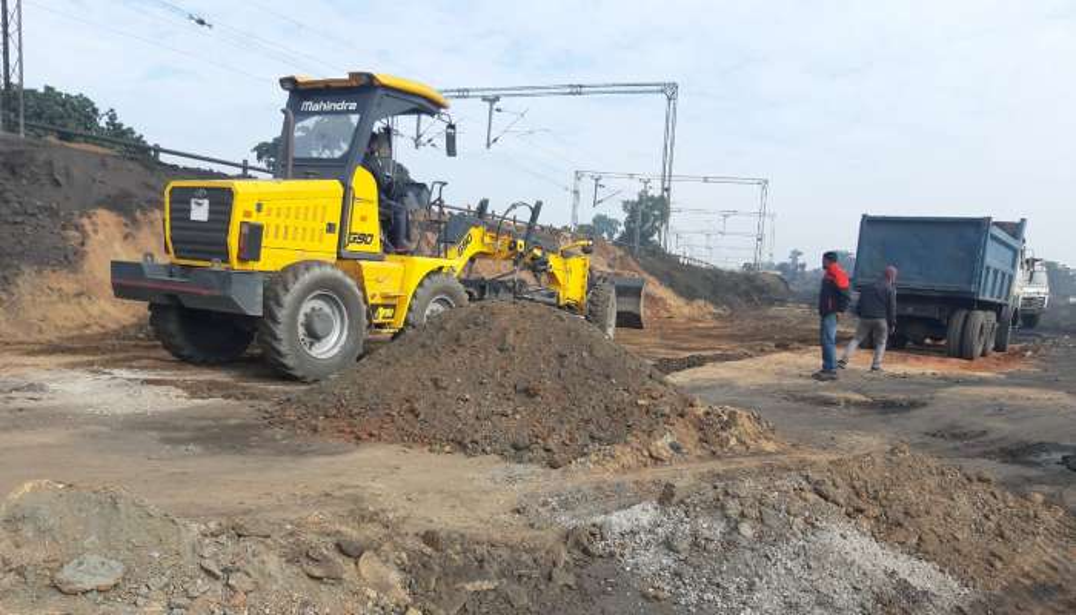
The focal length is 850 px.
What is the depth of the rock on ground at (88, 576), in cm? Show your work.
Edge pixels: (52, 577), (124, 569)
Physical size ~ 26.8 cm
Apparent size = sqrt((124 - 52)**2 + (577 - 569)**2) = 72 px
Depth = focal length * physical size / apparent size = 850 * 26.8 / 72 = 316.4 cm
